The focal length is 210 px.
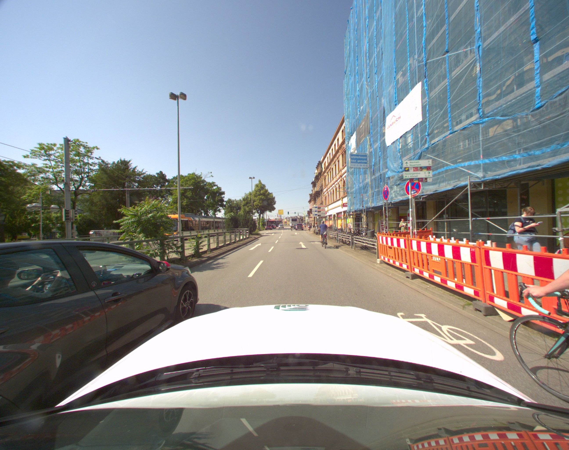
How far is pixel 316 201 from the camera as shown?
217ft

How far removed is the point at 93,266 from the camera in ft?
6.77

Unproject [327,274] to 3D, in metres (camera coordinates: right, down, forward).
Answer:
(1.26, 1.58, 6.79)

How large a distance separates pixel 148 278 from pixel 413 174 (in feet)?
22.8

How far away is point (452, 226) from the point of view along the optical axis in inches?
427

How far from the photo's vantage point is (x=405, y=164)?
21.0 feet

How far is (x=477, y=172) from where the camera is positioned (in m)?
6.76

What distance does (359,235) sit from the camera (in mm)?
13363

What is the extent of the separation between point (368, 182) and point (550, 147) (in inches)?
453

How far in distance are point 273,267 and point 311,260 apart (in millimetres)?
2011

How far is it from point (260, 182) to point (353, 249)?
49503 millimetres

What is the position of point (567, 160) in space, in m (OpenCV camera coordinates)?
(6.04, -1.34, 4.61)

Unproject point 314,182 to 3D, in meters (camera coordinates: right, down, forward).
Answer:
(7.89, -12.57, 65.98)

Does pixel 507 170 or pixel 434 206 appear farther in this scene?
pixel 434 206

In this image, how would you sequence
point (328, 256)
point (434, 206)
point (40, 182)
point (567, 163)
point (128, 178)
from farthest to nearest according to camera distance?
point (40, 182)
point (128, 178)
point (434, 206)
point (328, 256)
point (567, 163)

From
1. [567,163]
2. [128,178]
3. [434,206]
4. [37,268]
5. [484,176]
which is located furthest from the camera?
[128,178]

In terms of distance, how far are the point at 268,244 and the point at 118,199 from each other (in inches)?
1006

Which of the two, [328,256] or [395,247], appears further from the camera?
[328,256]

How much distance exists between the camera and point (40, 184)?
40.7 meters

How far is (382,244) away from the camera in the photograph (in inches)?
294

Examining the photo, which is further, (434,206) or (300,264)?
(434,206)

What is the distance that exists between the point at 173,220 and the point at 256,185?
51151 millimetres

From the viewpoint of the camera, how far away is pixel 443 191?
920 cm
